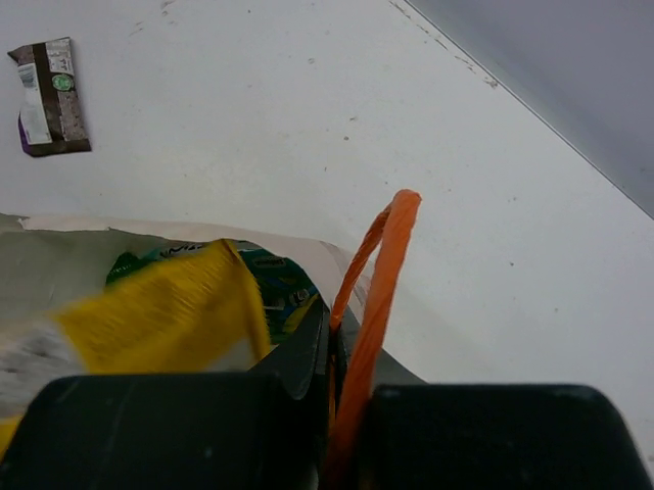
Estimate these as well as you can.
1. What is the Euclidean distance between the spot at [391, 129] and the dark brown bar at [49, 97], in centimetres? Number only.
37.5
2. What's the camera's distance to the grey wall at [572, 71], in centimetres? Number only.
48.8
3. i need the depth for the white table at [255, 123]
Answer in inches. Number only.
18.1
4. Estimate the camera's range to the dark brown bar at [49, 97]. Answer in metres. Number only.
0.417
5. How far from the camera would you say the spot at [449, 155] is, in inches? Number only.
19.3
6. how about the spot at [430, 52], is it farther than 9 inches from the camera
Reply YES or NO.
YES
